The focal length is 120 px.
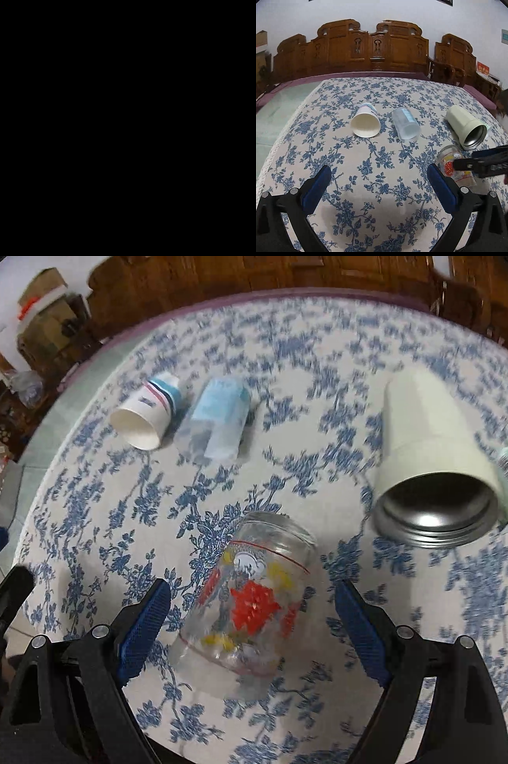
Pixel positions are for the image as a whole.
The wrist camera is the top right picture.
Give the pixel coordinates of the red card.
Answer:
(483,69)

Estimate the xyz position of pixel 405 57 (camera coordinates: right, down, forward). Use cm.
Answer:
(26.4, -77.7, 116.4)

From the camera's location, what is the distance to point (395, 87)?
22.20 inches

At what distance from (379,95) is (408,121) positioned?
10.11 inches

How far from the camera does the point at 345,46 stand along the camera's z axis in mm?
1074

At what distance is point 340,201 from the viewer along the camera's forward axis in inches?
6.70

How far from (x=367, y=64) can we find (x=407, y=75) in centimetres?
44.7

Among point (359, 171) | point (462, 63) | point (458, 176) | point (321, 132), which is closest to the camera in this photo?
point (458, 176)

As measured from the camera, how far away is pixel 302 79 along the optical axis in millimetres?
1096

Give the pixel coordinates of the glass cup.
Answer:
(448, 167)

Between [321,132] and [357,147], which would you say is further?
[321,132]

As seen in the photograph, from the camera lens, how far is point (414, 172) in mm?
224

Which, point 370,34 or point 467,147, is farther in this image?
point 370,34

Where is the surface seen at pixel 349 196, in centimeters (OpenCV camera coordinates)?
(-5.9, 12.5, 18.0)

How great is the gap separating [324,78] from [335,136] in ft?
3.351

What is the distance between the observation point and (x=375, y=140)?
0.957ft

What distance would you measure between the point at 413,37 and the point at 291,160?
1496 millimetres

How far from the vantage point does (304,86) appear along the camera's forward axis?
1.962 ft

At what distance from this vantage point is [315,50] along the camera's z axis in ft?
3.420
